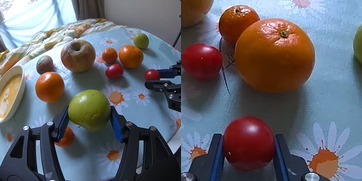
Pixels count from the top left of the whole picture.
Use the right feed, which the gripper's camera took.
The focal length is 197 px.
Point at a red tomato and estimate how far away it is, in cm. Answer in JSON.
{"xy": [248, 143], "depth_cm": 10.5}
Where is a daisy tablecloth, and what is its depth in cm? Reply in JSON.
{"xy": [358, 97], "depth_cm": 15.2}
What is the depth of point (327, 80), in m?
0.160
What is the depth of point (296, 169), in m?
0.085
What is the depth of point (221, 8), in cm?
20.6
